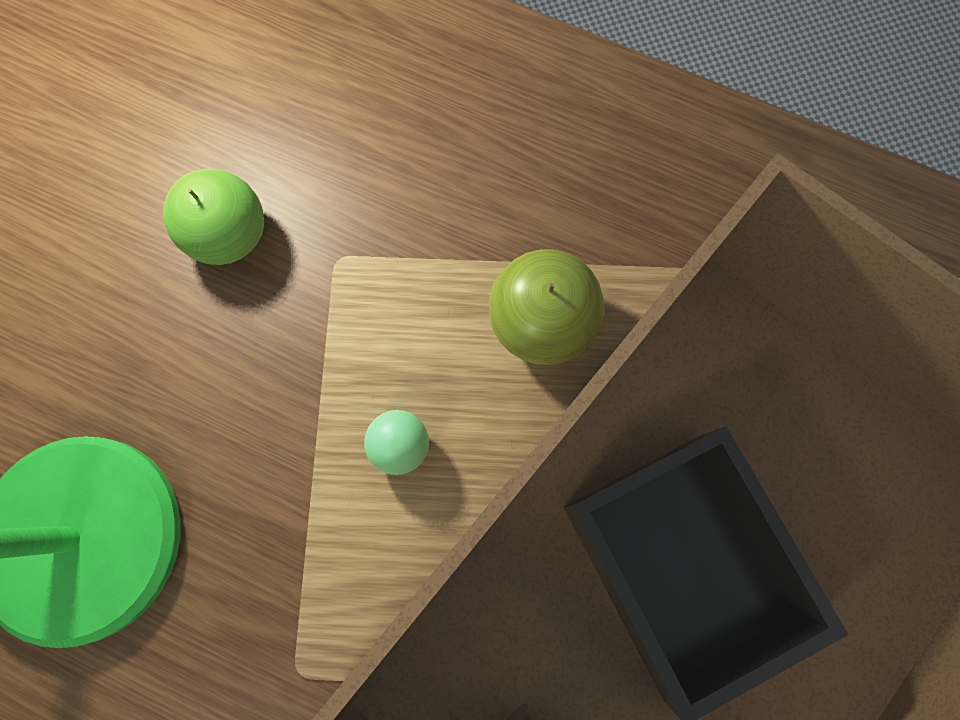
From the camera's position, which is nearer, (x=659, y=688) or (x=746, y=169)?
(x=659, y=688)

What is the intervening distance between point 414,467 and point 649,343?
17.4 centimetres

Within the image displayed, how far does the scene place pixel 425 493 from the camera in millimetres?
428

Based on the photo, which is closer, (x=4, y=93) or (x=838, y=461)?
(x=838, y=461)

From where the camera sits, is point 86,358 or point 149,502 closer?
point 149,502

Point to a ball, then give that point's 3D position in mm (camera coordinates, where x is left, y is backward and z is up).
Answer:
(396, 442), at (49, -396, -49)

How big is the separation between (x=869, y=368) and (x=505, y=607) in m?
0.279

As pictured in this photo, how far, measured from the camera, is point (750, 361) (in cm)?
44.1

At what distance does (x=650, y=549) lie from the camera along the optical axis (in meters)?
0.413

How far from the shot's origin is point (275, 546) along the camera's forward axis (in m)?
0.424

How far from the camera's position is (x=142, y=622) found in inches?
16.33

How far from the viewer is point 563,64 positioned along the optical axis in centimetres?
49.7

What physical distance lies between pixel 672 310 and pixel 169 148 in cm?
37.7

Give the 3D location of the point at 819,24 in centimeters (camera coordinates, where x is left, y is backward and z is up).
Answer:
(-69.9, -137.9, 69.1)

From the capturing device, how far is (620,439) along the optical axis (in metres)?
0.431

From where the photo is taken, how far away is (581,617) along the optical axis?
0.407m

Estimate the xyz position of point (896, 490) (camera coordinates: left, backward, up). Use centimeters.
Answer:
(-26.2, -42.1, -8.2)

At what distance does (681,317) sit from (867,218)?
0.133 m
